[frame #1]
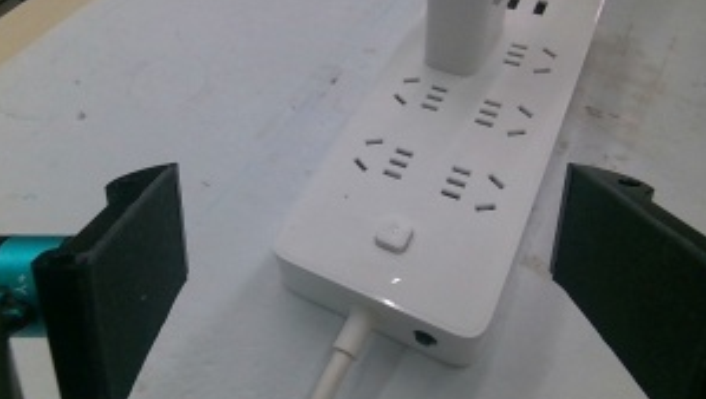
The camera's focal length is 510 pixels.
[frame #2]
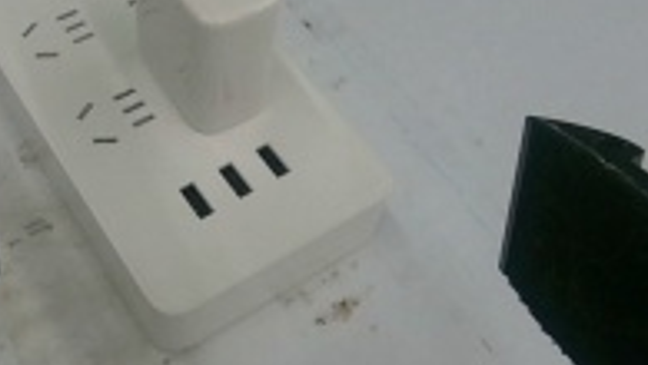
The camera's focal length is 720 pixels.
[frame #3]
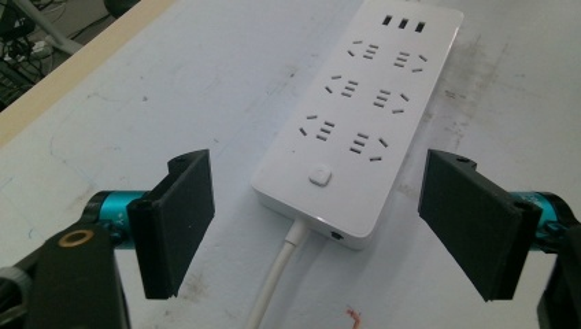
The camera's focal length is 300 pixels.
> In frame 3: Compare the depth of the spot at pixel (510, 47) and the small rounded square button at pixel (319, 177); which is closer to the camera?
The small rounded square button at pixel (319, 177)
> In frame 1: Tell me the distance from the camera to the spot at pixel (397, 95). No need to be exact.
Roughly 24 cm
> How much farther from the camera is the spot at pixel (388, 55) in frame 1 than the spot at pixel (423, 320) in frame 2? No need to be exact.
6 cm
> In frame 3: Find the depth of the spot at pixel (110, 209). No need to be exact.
Roughly 8 cm
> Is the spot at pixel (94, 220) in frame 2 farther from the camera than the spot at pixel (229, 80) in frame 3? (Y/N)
N
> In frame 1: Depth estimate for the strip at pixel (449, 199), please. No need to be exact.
Roughly 21 cm
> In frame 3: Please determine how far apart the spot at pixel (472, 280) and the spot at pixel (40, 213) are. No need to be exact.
Roughly 31 cm
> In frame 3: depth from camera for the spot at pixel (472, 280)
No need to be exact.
Roughly 8 cm
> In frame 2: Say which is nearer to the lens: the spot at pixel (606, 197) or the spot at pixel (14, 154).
The spot at pixel (606, 197)
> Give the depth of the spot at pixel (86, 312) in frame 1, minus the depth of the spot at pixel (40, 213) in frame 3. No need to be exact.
-18 cm
